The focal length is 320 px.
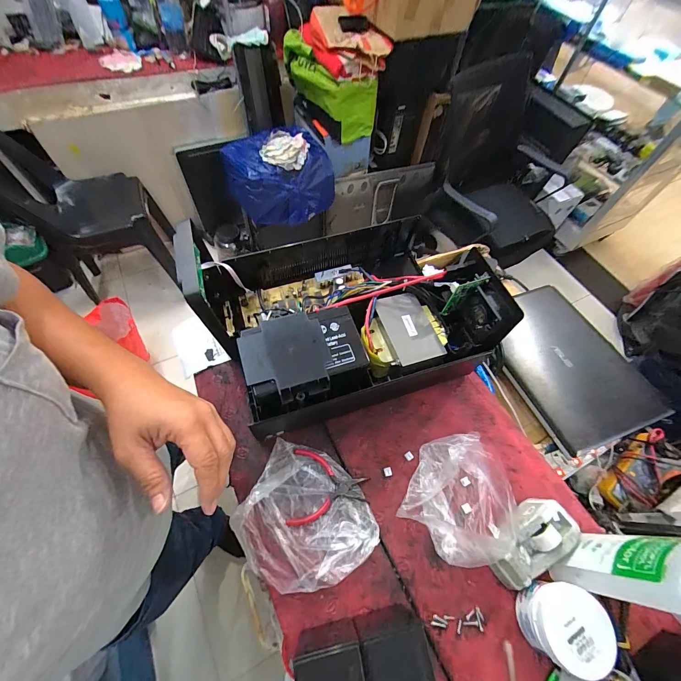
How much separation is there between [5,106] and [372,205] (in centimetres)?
146.6

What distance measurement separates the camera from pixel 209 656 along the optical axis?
978 mm

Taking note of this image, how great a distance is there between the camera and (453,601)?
388 mm

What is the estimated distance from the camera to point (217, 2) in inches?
59.74

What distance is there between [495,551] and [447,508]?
0.248 ft

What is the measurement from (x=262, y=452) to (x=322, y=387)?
0.158m

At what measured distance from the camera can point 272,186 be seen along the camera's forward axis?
4.087 ft

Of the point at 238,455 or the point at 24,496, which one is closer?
the point at 24,496

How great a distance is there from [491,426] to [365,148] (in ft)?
4.401

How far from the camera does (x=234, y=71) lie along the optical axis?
1.480m

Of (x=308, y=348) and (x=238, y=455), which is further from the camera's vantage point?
(x=238, y=455)

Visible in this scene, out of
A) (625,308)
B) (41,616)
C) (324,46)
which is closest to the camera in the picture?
(41,616)

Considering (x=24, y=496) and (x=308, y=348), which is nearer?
(x=24, y=496)

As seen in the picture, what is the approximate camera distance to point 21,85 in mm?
1192

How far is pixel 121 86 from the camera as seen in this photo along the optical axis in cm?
127.8

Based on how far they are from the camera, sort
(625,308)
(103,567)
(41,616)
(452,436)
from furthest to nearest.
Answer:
(625,308)
(452,436)
(103,567)
(41,616)

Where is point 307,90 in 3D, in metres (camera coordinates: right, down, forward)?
(-0.147, -1.122, 1.414)

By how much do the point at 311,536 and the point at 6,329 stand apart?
38.5 centimetres

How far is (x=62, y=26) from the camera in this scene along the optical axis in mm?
1307

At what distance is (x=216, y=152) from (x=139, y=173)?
493mm

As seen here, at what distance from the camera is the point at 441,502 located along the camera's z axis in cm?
44.5

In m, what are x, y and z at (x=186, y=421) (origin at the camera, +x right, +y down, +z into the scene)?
(-0.136, 0.072, 0.280)

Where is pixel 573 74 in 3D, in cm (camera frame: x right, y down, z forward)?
(104.8, -120.1, 142.2)
